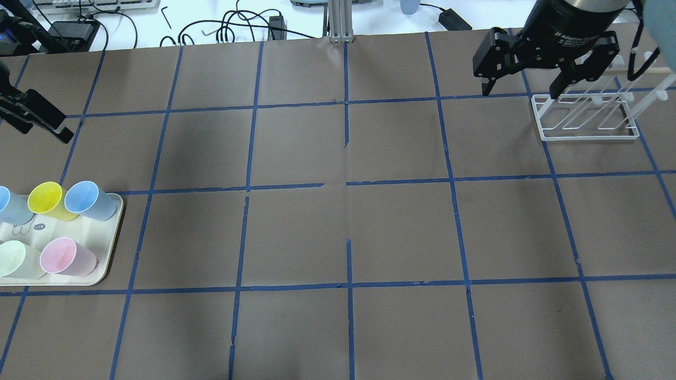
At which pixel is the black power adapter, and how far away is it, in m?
(448, 19), 1.164 m
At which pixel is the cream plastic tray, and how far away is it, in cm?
(53, 279), 82.1 cm
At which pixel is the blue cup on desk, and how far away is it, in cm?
(407, 7), 118.3 cm
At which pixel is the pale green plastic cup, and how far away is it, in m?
(17, 259), 0.800 m
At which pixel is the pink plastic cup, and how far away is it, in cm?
(60, 256), 80.4 cm
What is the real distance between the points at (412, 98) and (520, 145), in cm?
29.1
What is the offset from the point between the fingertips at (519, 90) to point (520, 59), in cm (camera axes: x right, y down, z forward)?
-3.5, -1.6, -7.5
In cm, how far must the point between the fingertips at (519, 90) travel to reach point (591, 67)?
8.5
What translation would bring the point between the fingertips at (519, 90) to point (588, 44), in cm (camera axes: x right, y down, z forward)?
0.5, -1.1, -13.4
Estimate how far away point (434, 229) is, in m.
0.83
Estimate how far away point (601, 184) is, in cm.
84.8
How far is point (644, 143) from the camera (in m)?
0.89
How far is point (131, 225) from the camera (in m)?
0.87
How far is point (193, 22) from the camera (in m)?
1.24
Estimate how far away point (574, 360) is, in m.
0.71
